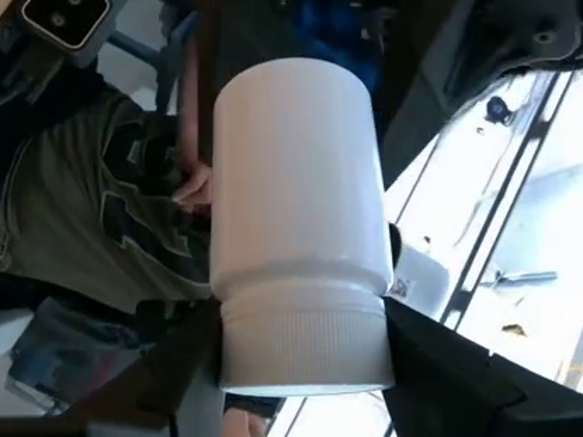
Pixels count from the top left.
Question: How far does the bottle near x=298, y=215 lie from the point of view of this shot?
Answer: Approximately 3.6 in.

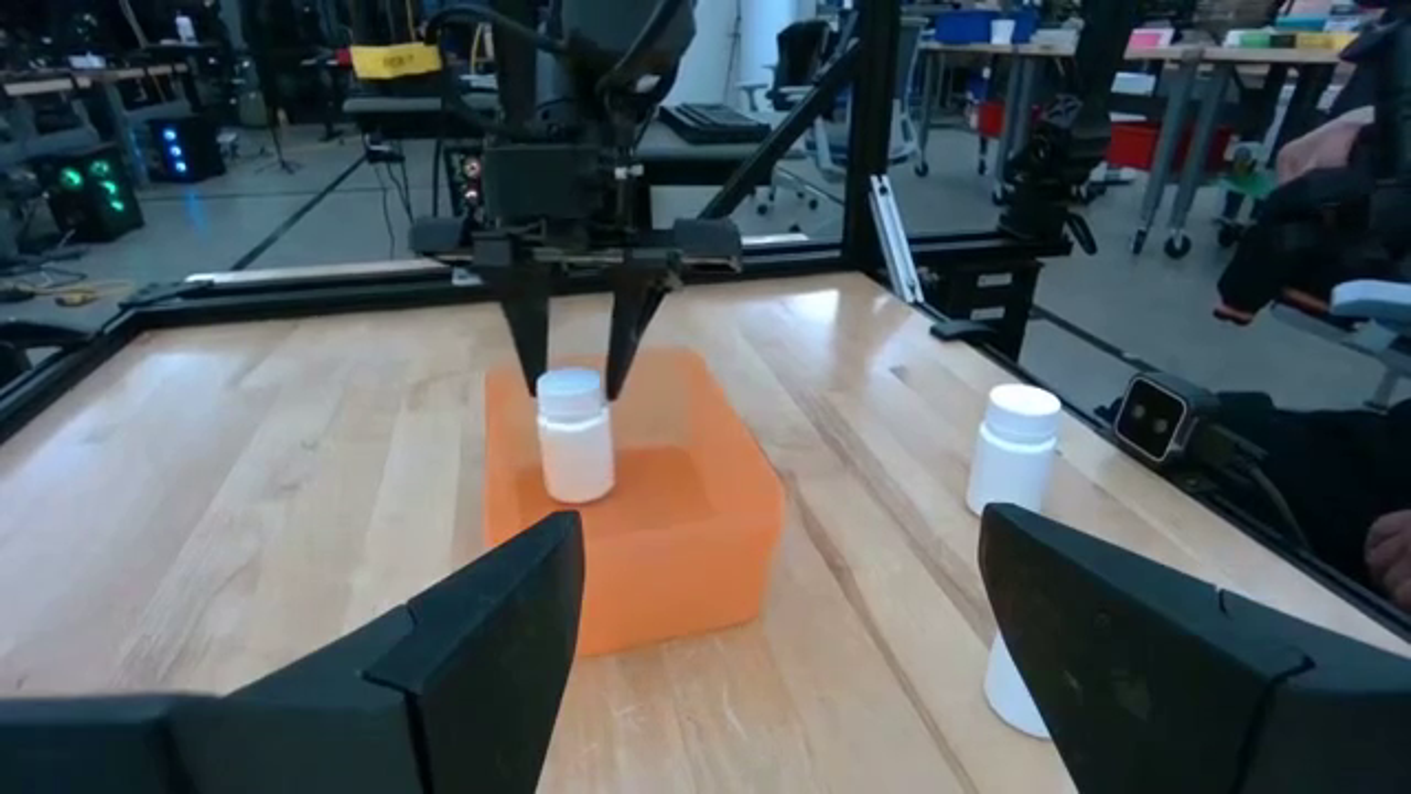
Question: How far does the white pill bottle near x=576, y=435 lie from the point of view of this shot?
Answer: Approximately 15.1 in.

